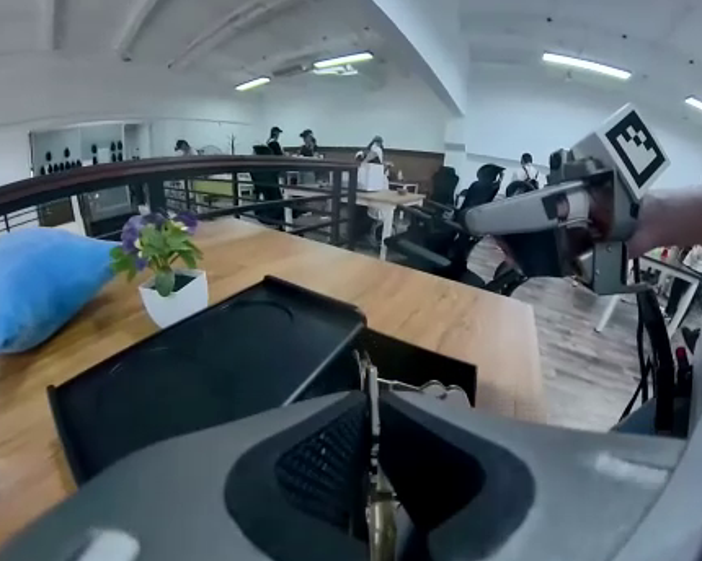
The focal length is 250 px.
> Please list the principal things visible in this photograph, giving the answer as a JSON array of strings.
["blue cushion", "potted plant with purple flowers", "black tray", "wooden table", "dark railing", "gripper jaws", "hand-held device with a black-and-white square marker", "office chairs", "desks", "people", "ceiling lights"]
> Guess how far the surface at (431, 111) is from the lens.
153.0 in.
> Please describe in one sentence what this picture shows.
The picture shows a gripper's view of a wooden table bearing a black tray, a potted plant with purple flowers and a blue cushion, with a second device carrying a black-and-white marker at the right and people among desks and chairs in a large room behind.
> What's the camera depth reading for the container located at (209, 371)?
6.8 in.
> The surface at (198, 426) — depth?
5.1 in.
